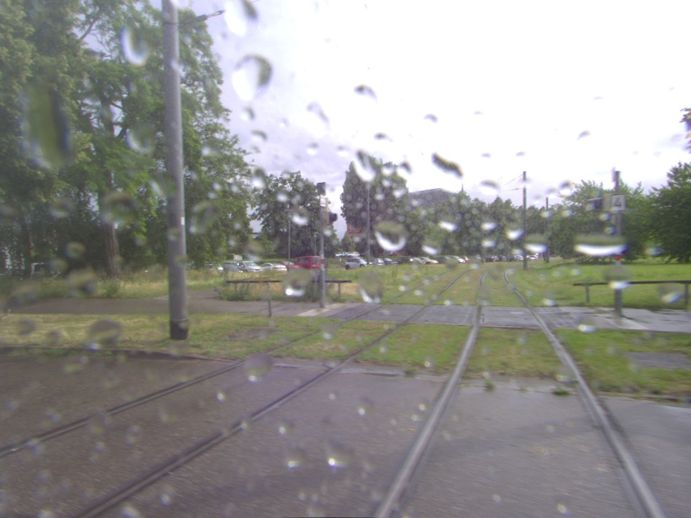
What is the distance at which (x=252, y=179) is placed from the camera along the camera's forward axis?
3119cm

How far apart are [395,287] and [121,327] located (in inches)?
561

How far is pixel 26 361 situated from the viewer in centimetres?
669

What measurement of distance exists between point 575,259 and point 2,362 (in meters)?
50.2

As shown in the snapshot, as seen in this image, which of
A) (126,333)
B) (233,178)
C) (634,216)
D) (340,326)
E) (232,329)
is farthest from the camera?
(634,216)

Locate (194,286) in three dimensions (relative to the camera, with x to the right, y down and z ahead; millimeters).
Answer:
(-7309, 1283, 20165)

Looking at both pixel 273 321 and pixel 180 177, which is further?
pixel 273 321

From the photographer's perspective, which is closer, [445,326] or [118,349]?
[118,349]

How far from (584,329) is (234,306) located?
32.6ft

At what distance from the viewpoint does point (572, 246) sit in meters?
44.6

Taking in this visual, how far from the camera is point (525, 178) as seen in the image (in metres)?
39.5

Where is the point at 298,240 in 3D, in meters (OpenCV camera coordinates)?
(-8.11, -3.06, 72.89)

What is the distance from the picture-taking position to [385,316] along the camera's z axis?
11619 millimetres

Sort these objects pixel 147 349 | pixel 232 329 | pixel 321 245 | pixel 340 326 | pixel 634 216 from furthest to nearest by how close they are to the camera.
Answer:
pixel 321 245, pixel 634 216, pixel 340 326, pixel 232 329, pixel 147 349

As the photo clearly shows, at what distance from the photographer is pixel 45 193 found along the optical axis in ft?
35.9

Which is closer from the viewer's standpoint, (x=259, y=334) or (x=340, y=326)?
(x=259, y=334)

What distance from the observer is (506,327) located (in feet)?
31.8

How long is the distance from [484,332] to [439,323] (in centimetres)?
135

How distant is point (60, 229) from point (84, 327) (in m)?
19.6

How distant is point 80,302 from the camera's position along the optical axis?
14.8 m

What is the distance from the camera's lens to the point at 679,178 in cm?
4032

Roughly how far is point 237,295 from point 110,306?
14.3 ft

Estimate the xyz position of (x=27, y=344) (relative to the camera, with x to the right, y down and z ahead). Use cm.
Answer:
(-577, 148, 745)
